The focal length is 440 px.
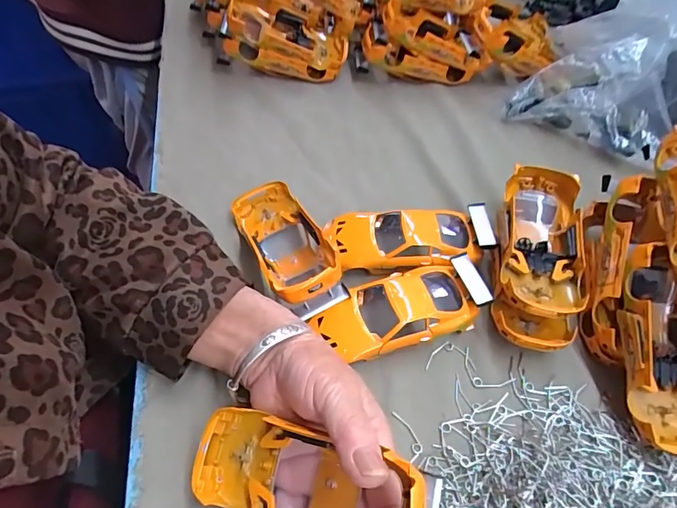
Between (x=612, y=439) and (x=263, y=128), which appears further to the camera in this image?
(x=263, y=128)

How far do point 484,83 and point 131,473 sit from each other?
1.731ft

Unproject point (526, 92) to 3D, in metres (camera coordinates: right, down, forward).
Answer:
(0.200, -0.171, 0.471)

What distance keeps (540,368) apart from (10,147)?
37.1cm

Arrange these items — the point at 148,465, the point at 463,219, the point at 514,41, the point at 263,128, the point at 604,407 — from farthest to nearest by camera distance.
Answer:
the point at 514,41 > the point at 263,128 > the point at 463,219 > the point at 604,407 > the point at 148,465

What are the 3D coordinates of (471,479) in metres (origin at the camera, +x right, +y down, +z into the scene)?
(0.081, 0.138, 0.271)

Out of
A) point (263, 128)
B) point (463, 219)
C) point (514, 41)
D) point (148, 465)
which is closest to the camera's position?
point (148, 465)

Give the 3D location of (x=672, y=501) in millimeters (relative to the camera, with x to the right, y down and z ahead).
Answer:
(196, 145, 261)

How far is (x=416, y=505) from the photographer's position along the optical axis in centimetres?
20.4

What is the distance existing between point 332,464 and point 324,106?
36.9cm

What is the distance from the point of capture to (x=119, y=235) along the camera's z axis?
11.64 inches

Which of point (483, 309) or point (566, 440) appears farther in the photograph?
point (483, 309)

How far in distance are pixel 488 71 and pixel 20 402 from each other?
528 millimetres

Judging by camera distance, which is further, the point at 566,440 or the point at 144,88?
the point at 144,88

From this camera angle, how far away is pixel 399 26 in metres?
0.465

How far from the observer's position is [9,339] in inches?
8.56

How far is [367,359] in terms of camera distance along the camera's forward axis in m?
0.312

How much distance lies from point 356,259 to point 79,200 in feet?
0.642

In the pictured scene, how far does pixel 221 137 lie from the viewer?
17.67 inches

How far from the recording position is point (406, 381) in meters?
0.309

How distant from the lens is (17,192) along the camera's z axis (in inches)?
10.33

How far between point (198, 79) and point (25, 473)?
429 mm

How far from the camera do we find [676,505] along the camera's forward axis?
260mm
